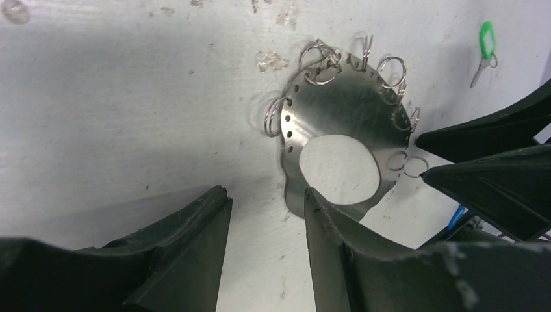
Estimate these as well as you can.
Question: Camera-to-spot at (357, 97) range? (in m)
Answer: 0.201 metres

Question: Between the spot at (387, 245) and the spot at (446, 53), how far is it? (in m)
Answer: 0.267 metres

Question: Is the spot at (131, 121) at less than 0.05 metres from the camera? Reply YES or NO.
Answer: NO

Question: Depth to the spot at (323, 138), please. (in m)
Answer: 0.191 metres

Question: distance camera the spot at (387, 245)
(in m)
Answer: 0.073 metres

